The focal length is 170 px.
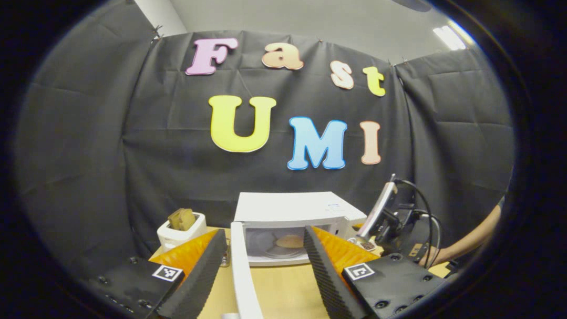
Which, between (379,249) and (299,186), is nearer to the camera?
(379,249)

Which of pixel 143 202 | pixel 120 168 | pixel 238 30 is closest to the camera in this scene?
pixel 120 168

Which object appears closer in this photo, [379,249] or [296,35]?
[379,249]

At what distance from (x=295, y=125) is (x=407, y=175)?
0.998 m

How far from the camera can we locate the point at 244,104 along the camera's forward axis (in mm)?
816

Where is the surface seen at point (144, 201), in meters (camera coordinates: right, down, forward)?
(-0.714, 0.257, 0.629)

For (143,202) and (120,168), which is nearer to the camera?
(120,168)

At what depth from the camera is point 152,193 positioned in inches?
25.45

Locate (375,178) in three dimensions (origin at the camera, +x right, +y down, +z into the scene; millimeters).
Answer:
(637, 149, 1029)

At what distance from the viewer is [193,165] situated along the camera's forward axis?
72.8cm

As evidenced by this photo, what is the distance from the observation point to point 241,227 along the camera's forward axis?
1.300 ft

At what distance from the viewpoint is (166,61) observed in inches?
24.64

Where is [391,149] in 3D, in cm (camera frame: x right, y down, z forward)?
(78.5, -7.5, 103.6)

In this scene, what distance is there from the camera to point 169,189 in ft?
2.242

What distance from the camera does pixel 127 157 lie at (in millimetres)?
579

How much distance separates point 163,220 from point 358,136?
4.183ft

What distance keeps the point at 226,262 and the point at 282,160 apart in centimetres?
61.7

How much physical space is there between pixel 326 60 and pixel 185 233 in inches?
49.02

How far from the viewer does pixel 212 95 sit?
29.57 inches

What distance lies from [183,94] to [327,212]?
2.926 feet

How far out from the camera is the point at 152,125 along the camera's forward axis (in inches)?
24.96

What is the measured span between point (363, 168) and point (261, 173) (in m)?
0.662

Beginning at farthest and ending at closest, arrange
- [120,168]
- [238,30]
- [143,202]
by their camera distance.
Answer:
[238,30], [143,202], [120,168]
